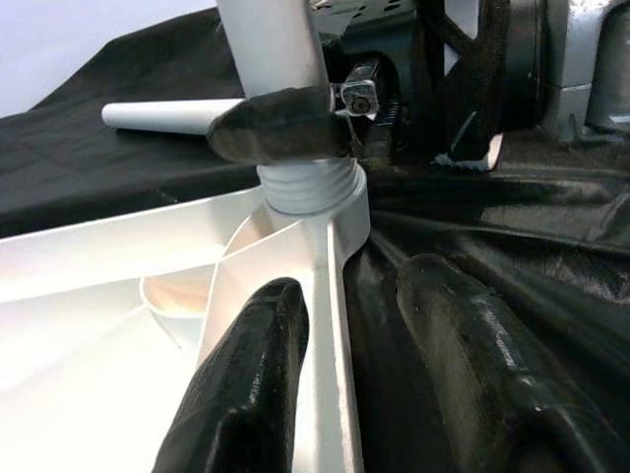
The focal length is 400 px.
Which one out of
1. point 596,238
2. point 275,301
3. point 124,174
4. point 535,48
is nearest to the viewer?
point 275,301

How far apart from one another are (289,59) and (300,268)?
0.087 m

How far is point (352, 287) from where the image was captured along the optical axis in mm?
189

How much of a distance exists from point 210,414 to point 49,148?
17.35 inches

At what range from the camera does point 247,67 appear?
148mm

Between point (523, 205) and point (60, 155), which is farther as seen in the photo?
point (60, 155)

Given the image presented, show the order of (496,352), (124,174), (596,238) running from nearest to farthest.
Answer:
(496,352) < (596,238) < (124,174)

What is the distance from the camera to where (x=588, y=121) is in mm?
132

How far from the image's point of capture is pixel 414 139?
0.150 meters

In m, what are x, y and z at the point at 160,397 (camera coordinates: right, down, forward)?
(-0.065, 0.066, 0.164)

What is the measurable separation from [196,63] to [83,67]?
17.3 centimetres

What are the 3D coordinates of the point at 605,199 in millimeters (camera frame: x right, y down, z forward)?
(144, -19, 199)

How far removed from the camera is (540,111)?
137 mm

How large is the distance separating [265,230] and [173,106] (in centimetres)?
23.2

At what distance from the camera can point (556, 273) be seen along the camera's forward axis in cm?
17.6

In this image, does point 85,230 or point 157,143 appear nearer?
point 85,230

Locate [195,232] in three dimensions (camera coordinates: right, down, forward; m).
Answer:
(-0.068, -0.002, 0.220)

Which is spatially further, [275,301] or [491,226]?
[491,226]

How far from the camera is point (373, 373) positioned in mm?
150

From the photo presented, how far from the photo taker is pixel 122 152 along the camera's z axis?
1.180 feet

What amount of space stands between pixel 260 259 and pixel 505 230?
0.402 ft

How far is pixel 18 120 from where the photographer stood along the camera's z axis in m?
0.477

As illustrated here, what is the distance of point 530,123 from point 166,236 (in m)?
0.183
